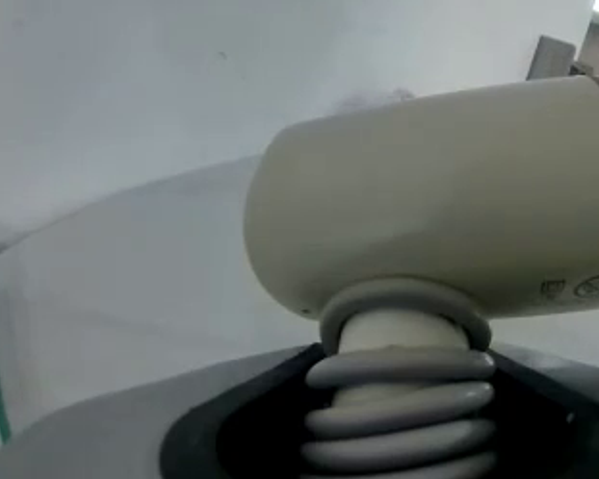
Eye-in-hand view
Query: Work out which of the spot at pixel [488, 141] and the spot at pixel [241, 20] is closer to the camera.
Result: The spot at pixel [488, 141], by the look of it.
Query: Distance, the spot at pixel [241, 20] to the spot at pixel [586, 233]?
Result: Looks like 33.9 centimeters.
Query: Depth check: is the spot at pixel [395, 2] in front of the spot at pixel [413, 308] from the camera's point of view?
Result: Nope.
